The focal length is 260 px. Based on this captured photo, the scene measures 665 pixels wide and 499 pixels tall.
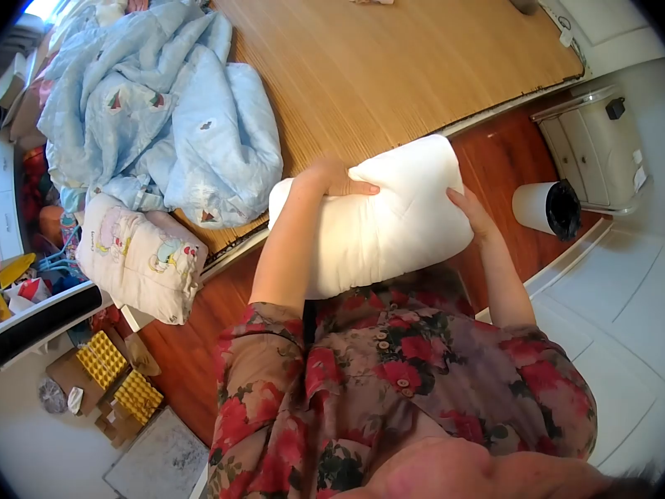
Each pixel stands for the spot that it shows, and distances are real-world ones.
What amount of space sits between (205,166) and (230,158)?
6.2cm

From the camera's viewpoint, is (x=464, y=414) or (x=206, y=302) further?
(x=206, y=302)

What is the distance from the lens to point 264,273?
320mm

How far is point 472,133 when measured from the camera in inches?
36.44

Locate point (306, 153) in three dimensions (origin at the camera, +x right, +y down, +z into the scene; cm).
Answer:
(-6.3, -23.1, 58.3)

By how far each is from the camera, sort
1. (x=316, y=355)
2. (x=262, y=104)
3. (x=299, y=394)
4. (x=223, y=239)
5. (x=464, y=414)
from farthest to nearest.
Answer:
(x=223, y=239) > (x=262, y=104) > (x=316, y=355) > (x=299, y=394) > (x=464, y=414)

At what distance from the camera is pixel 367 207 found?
423 mm

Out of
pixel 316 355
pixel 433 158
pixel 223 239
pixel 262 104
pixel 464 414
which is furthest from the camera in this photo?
pixel 223 239

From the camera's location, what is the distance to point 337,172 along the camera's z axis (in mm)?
404

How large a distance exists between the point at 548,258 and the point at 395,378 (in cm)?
134.7

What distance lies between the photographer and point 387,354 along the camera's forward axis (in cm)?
27.8

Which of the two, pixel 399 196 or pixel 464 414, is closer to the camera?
pixel 464 414

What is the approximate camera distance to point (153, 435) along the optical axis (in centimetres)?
106.4

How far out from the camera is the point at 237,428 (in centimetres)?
19.3

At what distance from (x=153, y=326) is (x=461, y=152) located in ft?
6.042

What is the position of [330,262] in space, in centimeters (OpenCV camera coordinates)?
(-0.3, 2.0, 40.1)

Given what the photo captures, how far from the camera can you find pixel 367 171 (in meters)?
0.419

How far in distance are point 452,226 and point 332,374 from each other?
0.302m

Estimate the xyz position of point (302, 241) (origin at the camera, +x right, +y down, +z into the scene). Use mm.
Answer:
(-39, -11, 339)

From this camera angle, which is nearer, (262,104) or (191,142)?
(191,142)

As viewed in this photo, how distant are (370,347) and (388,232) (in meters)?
0.184

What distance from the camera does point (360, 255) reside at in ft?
1.331

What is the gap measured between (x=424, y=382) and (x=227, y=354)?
212 millimetres
